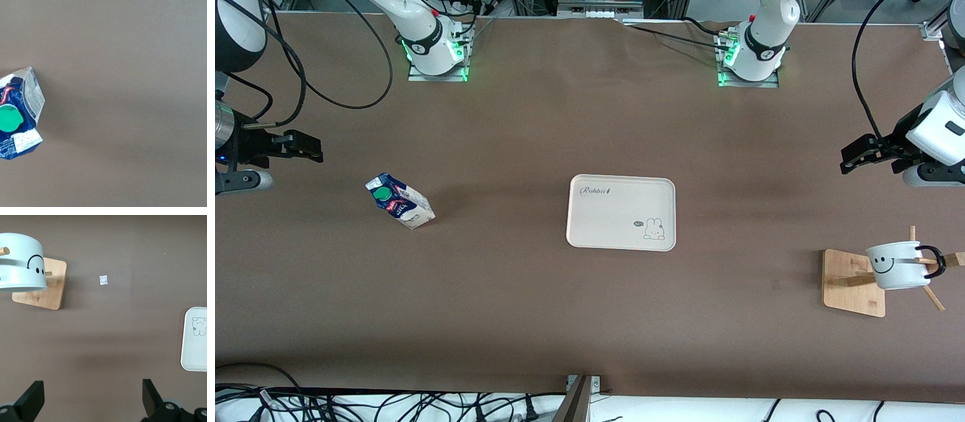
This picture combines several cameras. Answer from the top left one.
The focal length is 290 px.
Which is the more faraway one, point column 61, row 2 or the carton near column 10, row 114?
Point column 61, row 2.
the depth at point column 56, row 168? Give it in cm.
~57.7 centimeters.
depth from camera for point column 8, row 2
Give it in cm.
~47.7 centimeters.
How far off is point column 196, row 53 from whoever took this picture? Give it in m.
~0.565 meters.
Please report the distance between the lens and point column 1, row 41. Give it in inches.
~19.3 inches.
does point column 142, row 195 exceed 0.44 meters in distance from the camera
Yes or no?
Yes.
